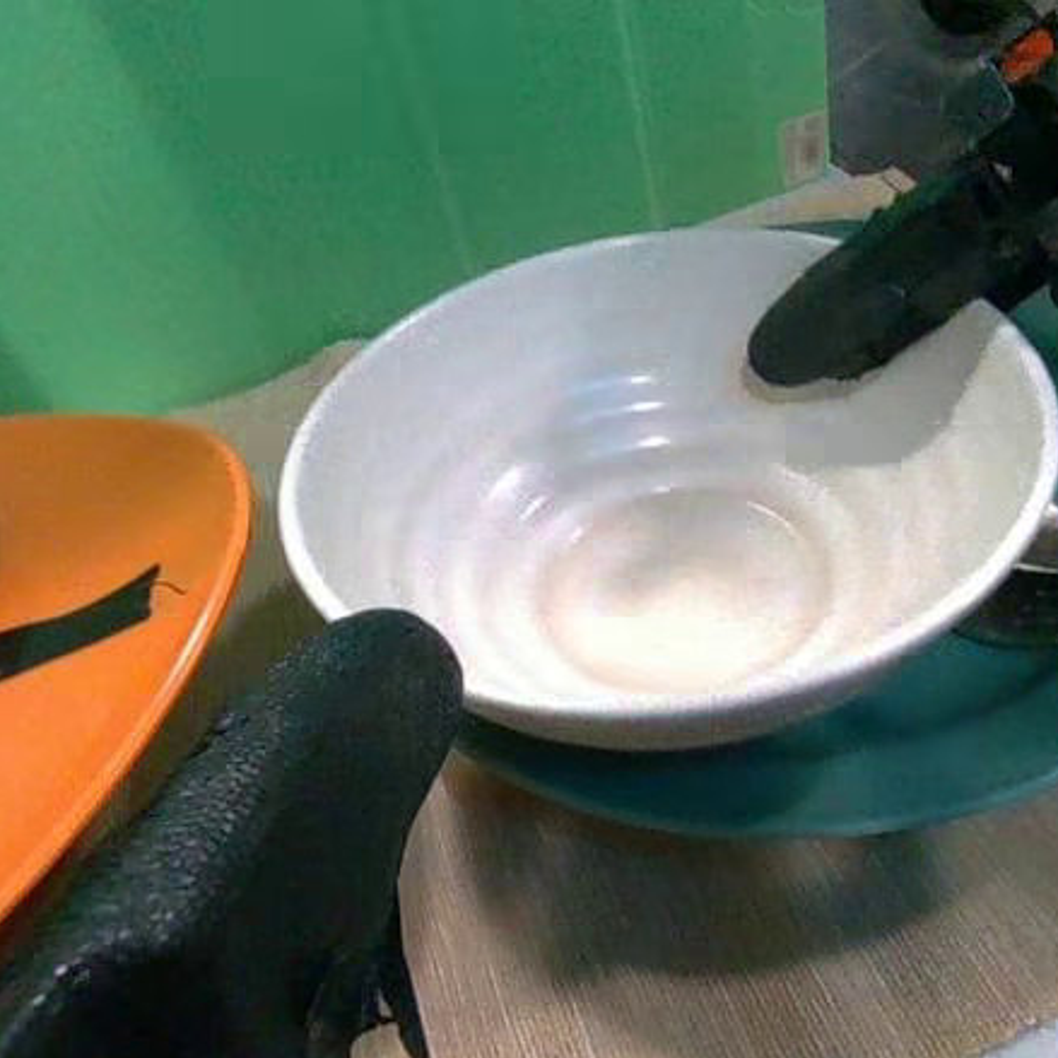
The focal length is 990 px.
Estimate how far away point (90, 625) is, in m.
0.21
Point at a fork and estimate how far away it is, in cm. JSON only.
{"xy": [1037, 608], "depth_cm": 22.1}
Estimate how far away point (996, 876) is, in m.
0.19
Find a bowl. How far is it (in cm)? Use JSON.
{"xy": [661, 553], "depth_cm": 24.6}
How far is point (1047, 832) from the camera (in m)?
0.19
